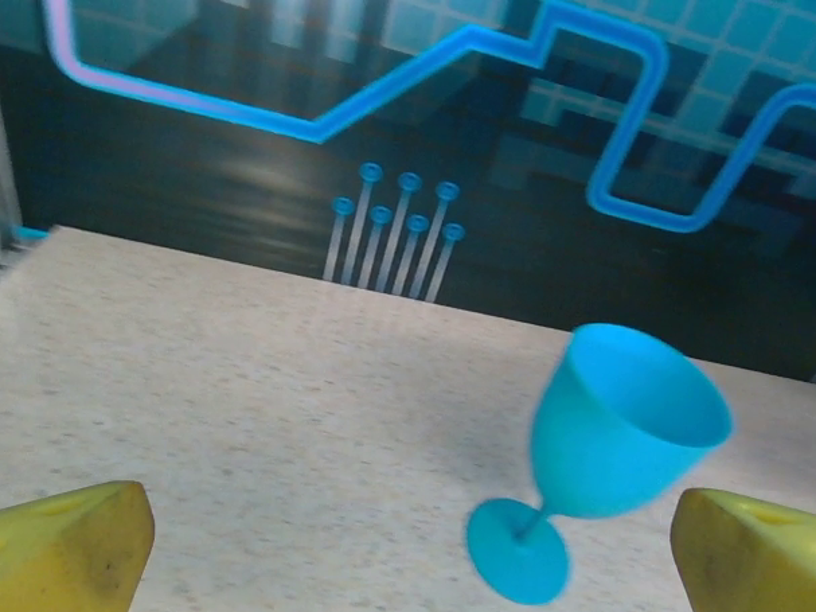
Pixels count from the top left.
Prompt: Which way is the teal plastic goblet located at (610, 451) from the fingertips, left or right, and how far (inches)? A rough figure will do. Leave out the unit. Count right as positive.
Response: 4

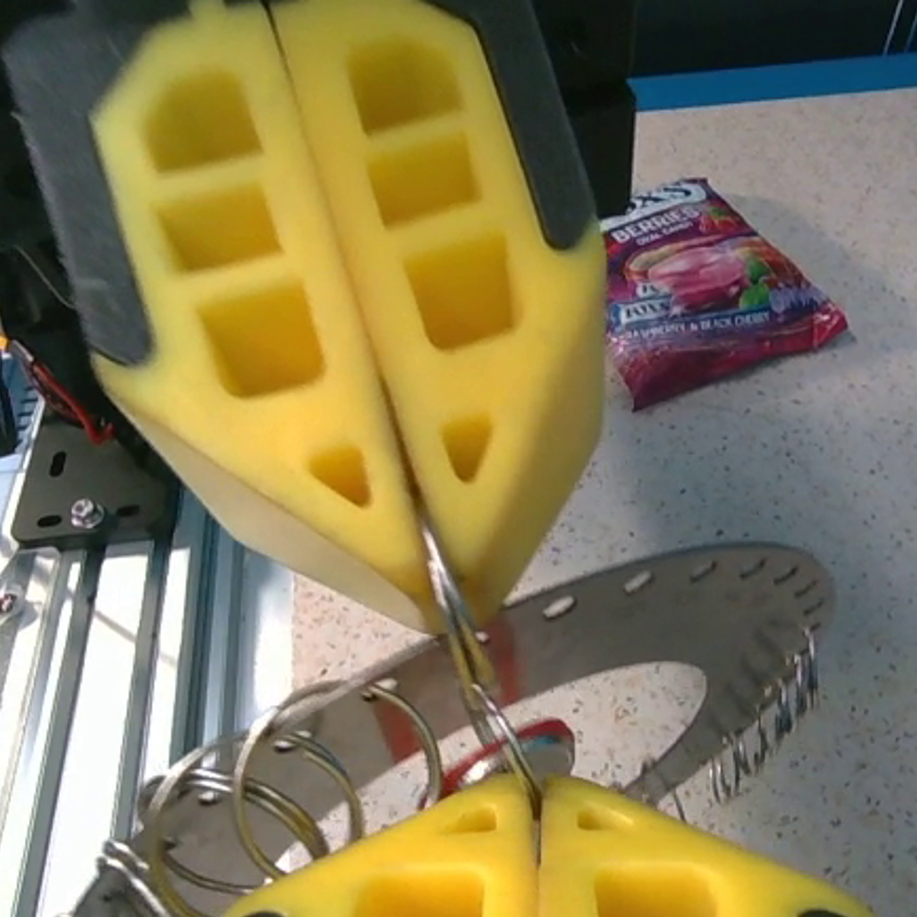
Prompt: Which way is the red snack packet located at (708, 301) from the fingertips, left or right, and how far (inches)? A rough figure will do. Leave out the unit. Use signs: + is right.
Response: 4

